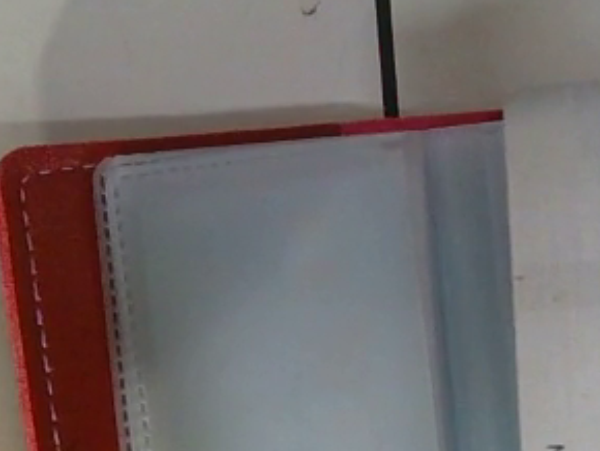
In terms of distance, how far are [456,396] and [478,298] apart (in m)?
0.02

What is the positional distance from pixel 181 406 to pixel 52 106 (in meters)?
0.04

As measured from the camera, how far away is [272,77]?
130 mm

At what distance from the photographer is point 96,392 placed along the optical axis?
0.10m

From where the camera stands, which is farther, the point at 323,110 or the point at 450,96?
the point at 450,96

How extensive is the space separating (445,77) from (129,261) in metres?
0.08

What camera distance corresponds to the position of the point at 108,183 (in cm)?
10.4

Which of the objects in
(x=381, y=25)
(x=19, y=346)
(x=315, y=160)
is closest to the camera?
(x=19, y=346)

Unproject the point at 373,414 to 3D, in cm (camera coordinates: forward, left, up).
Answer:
(13.4, -1.2, -3.1)

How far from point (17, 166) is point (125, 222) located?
0.049 feet

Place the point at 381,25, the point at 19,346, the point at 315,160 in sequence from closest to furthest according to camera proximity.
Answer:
the point at 19,346 → the point at 315,160 → the point at 381,25

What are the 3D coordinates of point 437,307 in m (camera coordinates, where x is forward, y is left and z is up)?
(0.145, -0.024, -0.015)

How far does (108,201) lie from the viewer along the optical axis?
0.10 meters

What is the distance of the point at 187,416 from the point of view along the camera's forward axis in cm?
11.2

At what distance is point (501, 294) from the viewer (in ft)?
0.51

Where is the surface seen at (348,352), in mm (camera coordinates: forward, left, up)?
(131, -8, -20)

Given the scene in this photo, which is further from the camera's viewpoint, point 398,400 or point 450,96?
point 450,96

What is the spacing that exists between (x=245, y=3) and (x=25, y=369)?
6.4 centimetres

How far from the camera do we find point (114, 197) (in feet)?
0.34

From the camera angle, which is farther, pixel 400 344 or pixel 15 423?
pixel 400 344

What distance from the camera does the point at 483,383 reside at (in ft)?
0.51

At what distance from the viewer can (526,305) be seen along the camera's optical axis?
13.3 centimetres

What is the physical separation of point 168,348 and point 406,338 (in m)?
0.05
